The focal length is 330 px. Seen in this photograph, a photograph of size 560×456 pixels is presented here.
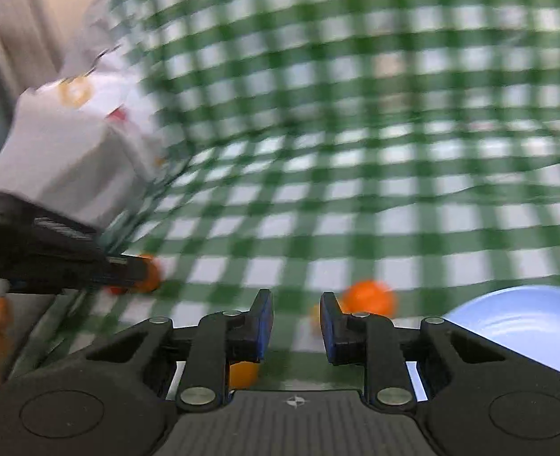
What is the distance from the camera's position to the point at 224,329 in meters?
0.087

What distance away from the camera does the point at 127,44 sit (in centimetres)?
42.7

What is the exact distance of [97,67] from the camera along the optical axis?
0.464 metres

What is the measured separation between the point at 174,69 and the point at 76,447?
522 millimetres

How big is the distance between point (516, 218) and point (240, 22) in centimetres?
42.3

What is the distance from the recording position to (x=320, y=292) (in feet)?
0.913

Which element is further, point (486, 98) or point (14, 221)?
point (486, 98)

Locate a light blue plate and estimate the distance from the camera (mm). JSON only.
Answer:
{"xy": [544, 323], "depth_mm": 178}

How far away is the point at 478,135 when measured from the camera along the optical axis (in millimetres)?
358

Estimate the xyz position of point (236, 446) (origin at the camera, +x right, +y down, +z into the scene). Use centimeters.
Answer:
(-0.7, 3.5, 4.5)

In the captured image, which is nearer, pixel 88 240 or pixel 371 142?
pixel 88 240

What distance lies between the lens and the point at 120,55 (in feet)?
1.462

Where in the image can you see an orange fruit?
(150, 274)

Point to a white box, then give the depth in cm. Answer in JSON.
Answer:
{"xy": [72, 154], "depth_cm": 34.8}

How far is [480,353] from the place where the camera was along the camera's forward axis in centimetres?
6.9

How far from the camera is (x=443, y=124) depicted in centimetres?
40.1

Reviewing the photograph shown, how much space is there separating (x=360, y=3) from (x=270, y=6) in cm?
12.1

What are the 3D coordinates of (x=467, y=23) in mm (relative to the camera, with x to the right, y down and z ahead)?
(243, -269, 326)

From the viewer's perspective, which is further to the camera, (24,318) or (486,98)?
(486,98)

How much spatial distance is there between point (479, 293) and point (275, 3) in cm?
42.0
